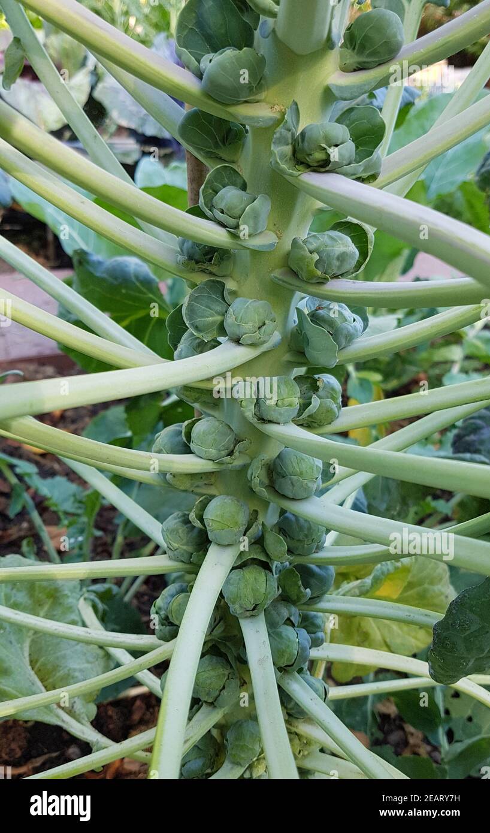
Exceeds 2 cm in width: the brussels sprout at x=326, y=330?
Yes
What depth would a depth sensor at the camera report for the large green leaf at x=389, y=632?
75.6 cm
